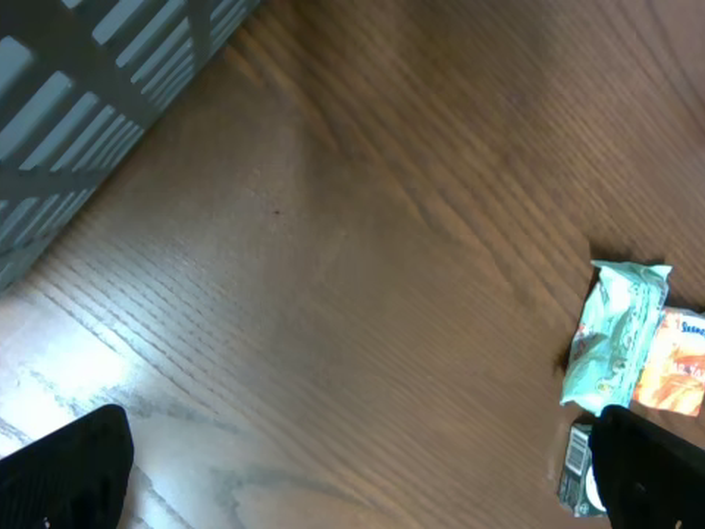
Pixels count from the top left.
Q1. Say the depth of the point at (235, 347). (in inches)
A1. 11.9 in

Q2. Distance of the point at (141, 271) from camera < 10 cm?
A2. No

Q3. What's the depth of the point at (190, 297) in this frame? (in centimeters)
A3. 29.2 cm

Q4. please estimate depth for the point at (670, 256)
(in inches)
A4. 14.5 in

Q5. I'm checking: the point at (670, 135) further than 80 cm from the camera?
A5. No

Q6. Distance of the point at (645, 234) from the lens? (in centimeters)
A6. 36.0 cm

